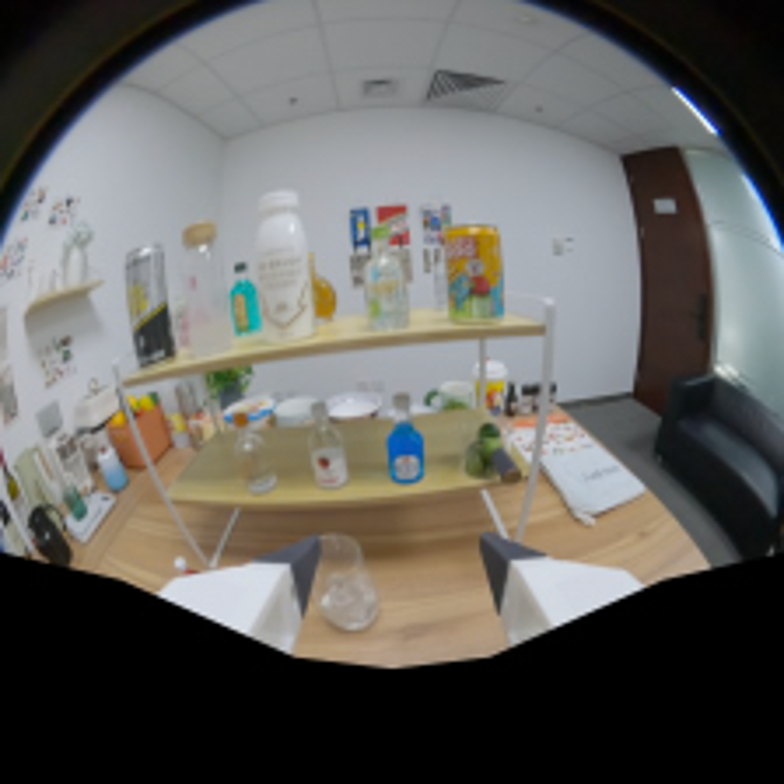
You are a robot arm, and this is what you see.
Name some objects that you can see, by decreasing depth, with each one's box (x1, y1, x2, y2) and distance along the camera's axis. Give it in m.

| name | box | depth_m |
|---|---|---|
| white bowl | [326, 392, 382, 420] | 0.780 |
| white bowl | [273, 396, 318, 427] | 0.750 |
| two-tier wooden shelf | [116, 301, 553, 567] | 0.367 |
| clear glass bottle | [308, 252, 336, 322] | 0.366 |
| clear glass bottle | [231, 262, 262, 336] | 0.364 |
| clear glass bottle | [388, 392, 424, 483] | 0.317 |
| clear glass bottle | [308, 402, 350, 490] | 0.315 |
| clear glass bottle | [231, 413, 276, 494] | 0.311 |
| clear glass bottle | [364, 228, 410, 332] | 0.255 |
| clear drinking glass | [315, 532, 378, 630] | 0.254 |
| clear glass bottle | [182, 220, 231, 357] | 0.249 |
| yellow beverage can | [444, 224, 504, 322] | 0.245 |
| white plastic bottle | [256, 192, 315, 343] | 0.238 |

